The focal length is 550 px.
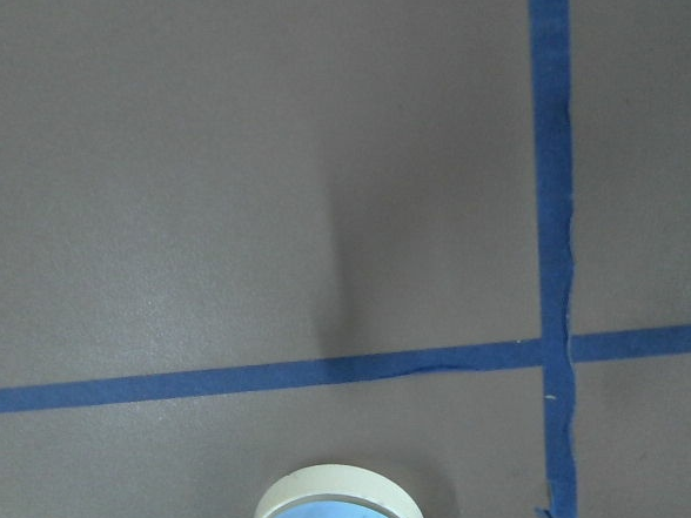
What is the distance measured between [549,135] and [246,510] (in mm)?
175

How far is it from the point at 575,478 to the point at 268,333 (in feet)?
0.401

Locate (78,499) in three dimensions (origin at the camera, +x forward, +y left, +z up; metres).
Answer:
(0.217, 0.107, -0.096)

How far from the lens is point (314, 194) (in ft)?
0.559

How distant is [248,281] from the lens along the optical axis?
0.596 feet

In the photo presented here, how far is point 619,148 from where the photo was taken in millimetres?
160

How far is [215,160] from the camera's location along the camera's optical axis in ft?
0.553

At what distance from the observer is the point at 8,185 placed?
17.6 centimetres

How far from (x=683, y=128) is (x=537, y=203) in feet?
0.146

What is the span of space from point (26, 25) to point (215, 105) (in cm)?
6.0

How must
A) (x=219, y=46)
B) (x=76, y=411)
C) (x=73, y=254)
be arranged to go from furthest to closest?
(x=76, y=411) → (x=73, y=254) → (x=219, y=46)

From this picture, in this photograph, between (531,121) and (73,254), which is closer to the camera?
(531,121)

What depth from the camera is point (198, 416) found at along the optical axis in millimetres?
201

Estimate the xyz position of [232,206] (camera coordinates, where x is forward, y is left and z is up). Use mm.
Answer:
(173, 36, 17)

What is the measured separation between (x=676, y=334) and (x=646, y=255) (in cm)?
3.0

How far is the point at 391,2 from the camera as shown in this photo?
151 millimetres

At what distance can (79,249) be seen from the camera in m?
0.182

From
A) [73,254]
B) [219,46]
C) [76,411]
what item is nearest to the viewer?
[219,46]

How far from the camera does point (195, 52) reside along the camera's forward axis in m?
0.158

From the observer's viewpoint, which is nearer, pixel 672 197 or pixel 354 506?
pixel 672 197

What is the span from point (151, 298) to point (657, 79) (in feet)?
0.556

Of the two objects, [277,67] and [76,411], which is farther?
[76,411]

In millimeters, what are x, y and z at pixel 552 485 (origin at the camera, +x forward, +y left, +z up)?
(201, -75, -83)
